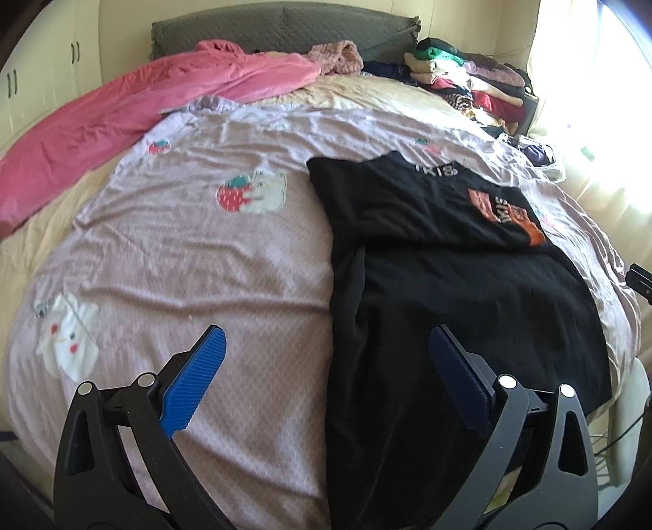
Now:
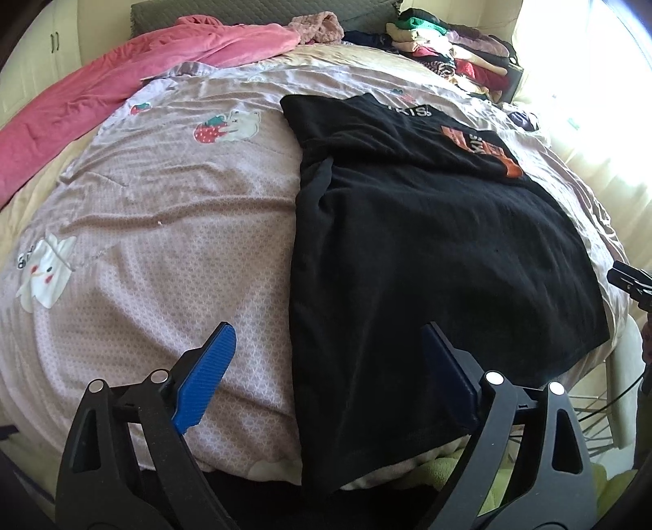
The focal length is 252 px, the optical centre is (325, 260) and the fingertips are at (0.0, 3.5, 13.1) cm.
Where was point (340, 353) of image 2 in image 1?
[368, 454]
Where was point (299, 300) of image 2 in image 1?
[334, 415]
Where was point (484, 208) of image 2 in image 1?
[507, 297]
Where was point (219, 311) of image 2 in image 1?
[260, 420]
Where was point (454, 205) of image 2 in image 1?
[480, 301]
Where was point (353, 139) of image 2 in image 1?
[385, 224]
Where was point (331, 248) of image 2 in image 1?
[365, 363]
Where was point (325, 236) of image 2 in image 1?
[360, 356]
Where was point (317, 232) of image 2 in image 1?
[353, 353]
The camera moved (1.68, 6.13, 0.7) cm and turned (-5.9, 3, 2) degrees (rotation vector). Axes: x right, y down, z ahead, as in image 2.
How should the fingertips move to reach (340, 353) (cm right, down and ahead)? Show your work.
Same point in image 1: (368, 454)
Lens distortion: too large to triangulate
Depth by eye ≈ 12.9 cm
Right of the camera ≈ 0.8 cm
Down from the camera ≈ 5.0 cm
Offset = (right, down, depth) − fingertips = (0.8, 5.0, 12.9) − (0.0, 3.5, 13.1) = (0.8, 1.5, -0.2) cm
Between the fingers? maybe
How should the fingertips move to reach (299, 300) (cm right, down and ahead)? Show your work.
Same point in image 1: (334, 415)
Lens distortion: too large to triangulate
Depth by eye ≈ 14.0 cm
Right of the camera = (x − centre x) × depth / focal length = (299 − 325) × 14.0 / 252 = -1.4 cm
Down from the camera = (y − centre y) × depth / focal length = (300 − 260) × 14.0 / 252 = 2.2 cm
Offset = (right, down, depth) − fingertips = (-1.4, 2.2, 14.0) − (0.0, 3.5, 13.1) = (-1.4, -1.3, 0.9) cm
Between the fingers? maybe
